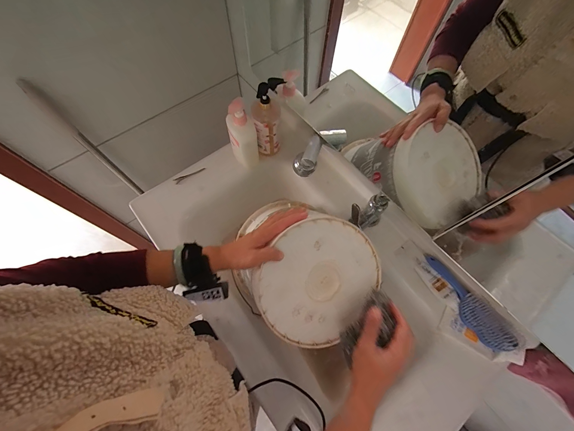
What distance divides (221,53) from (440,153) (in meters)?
0.994

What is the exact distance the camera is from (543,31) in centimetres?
45.7

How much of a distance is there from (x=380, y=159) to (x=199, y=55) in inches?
35.62

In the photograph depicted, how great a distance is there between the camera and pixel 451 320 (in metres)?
0.553

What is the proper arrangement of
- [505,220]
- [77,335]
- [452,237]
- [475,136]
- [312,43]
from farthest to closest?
[312,43], [475,136], [452,237], [505,220], [77,335]

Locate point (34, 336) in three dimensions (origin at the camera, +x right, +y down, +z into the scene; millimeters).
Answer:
(-192, 92, 196)

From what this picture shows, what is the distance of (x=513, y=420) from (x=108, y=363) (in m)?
1.847

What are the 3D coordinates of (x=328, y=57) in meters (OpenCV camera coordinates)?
(0.171, -0.658, 1.077)

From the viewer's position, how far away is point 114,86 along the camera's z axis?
38.49 inches

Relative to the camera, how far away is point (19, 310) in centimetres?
21.5

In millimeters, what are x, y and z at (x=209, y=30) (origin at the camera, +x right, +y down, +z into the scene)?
(-295, -705, 982)

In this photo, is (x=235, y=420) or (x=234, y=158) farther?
(x=234, y=158)

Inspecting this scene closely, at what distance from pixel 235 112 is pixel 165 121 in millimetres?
419

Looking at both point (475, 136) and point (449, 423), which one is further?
point (475, 136)

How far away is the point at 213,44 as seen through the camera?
103.6 cm

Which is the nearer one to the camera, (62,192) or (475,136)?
(475,136)

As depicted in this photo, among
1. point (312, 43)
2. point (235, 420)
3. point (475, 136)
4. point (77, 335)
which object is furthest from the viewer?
point (312, 43)

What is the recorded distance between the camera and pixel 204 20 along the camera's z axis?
3.072ft

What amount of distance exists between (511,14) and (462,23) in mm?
100

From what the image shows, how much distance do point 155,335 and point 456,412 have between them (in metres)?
0.571

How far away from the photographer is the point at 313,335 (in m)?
0.446

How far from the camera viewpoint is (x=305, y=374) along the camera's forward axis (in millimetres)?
574

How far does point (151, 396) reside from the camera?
0.719ft
